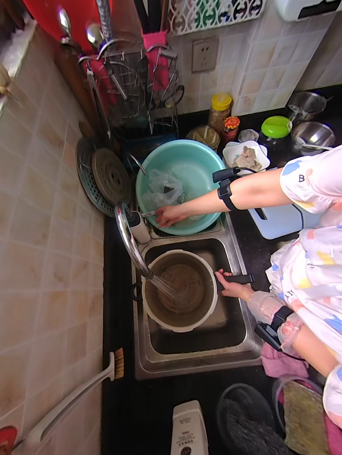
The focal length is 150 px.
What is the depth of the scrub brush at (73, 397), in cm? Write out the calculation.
Edge pixels: (28, 447), (123, 354)
Real size parallel to the image plane ≈ 26.3 cm
Size in pixels = √((123 - 28)² + (447 - 354)²) = 133 px
Distance = focal length × real size / size in pixels = 150 × 26.3 / 133 = 29.7 cm
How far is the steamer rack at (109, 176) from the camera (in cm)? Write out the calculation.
Edge pixels: (104, 148), (126, 204)
Real size parallel to the image plane ≈ 24.3 cm
Size in pixels = √((126 - 104)² + (204 - 148)²) = 60 px
Distance = focal length × real size / size in pixels = 150 × 24.3 / 60 = 60.8 cm
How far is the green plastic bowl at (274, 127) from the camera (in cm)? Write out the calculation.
Edge pixels: (261, 127), (292, 127)
Real size parallel to the image plane ≈ 14.6 cm
Size in pixels = 292 - 261 = 31 px
Distance = focal length × real size / size in pixels = 150 × 14.6 / 31 = 70.6 cm
